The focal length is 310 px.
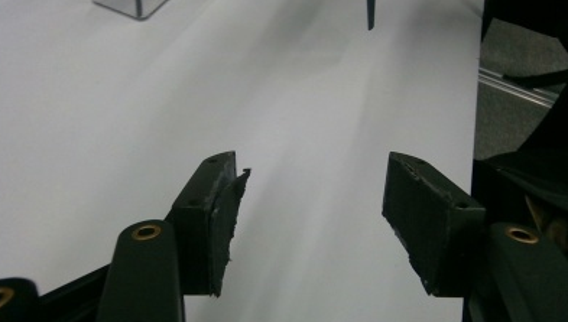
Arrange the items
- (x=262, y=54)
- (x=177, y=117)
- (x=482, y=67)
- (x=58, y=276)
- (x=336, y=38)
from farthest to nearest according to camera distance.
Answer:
(x=482, y=67), (x=336, y=38), (x=262, y=54), (x=177, y=117), (x=58, y=276)

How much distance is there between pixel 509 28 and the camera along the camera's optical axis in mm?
1559

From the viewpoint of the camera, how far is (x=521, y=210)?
1.121ft

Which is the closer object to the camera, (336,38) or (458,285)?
(458,285)

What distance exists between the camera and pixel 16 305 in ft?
0.17

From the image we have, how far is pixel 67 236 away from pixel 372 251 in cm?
18.6

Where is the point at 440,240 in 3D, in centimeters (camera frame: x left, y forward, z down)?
(-3.6, 7.3, 1.9)

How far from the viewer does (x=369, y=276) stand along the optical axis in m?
0.19

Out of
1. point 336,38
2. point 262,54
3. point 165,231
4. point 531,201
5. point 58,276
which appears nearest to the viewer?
point 165,231

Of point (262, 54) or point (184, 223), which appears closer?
point (184, 223)

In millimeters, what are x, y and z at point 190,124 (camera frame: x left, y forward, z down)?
(70, 232, -27)

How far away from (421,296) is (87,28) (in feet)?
1.10

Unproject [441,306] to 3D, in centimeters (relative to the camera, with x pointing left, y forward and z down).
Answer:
(-9.5, 18.9, 8.8)

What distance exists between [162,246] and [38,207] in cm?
17.9

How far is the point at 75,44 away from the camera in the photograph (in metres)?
0.26

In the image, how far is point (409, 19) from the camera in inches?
13.09

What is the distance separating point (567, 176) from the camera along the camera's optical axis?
1.226 ft

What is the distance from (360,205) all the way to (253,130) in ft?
0.31

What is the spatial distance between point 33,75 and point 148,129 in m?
0.10

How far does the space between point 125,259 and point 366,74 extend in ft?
0.87

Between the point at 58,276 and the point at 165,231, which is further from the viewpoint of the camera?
the point at 58,276

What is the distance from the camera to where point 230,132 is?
0.765 feet

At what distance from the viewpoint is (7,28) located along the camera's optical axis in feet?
0.85
